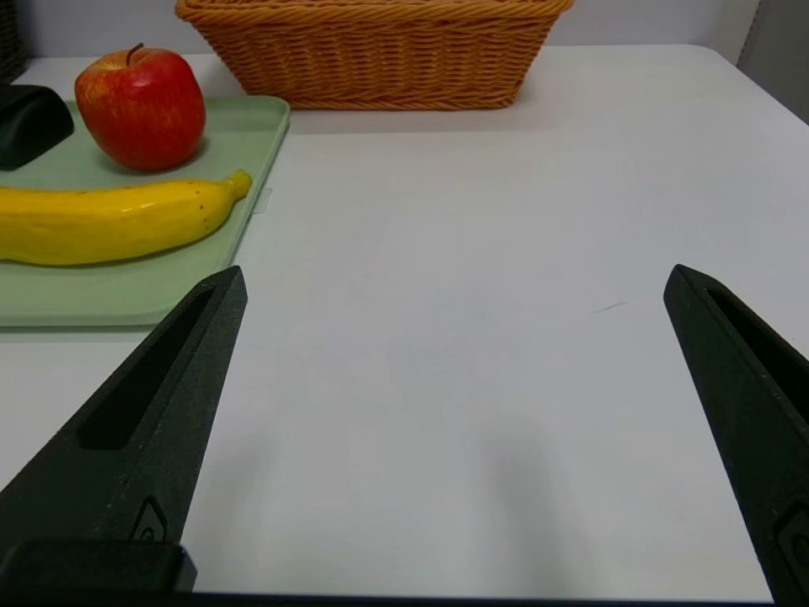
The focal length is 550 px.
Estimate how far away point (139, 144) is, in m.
0.356
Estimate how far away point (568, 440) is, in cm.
21.3
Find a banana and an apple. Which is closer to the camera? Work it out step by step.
Banana: at (36, 226), depth ≈ 28.4 cm
Apple: at (137, 89), depth ≈ 33.9 cm
Comparison: 28.4 < 33.9
Answer: banana
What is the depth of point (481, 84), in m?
0.430
